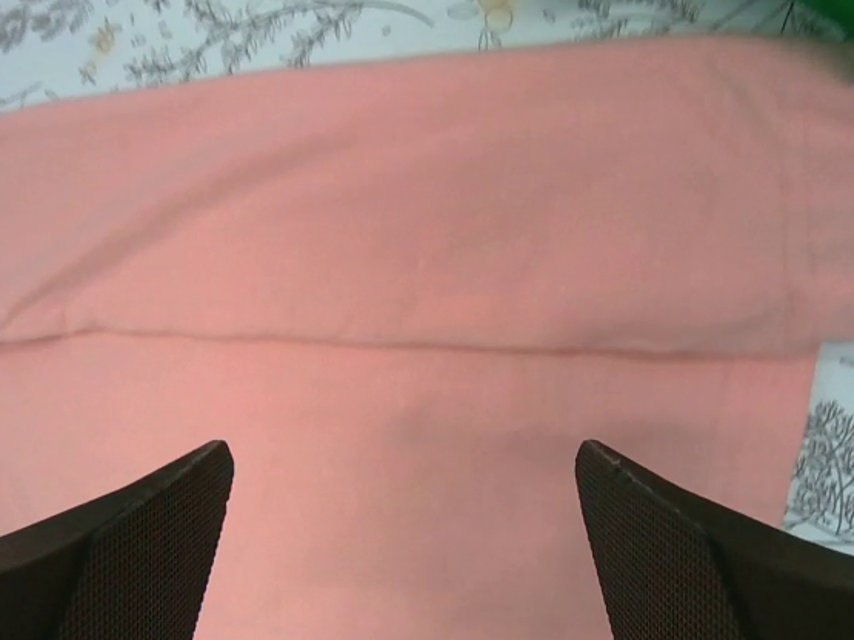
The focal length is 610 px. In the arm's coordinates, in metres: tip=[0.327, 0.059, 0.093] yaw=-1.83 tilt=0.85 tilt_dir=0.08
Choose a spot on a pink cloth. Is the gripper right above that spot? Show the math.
Pink cloth: at (402, 245)
Spot straight below the gripper: (482, 410)
Offset right in the image ≈ -0.031 m
Offset up in the image ≈ 0.061 m
Image right, in the arm's axes = (cos(yaw), sin(yaw)) = (cos(-1.83), sin(-1.83)) = (-0.256, -0.967)
Image up, in the arm's axes = (-sin(yaw), cos(yaw)) = (0.967, -0.256)
Move = offset right × image right + offset up × image up = -0.031 × (-0.256, -0.967) + 0.061 × (0.967, -0.256) = (0.067, 0.014) m
Goal = tip + move = (0.327, 0.059) + (0.067, 0.014) = (0.394, 0.073) m
Distance to move = √(0.067² + 0.014²) = 0.068 m
Lined up (within 0.02 m)? 0.068 ≥ 0.02, so no
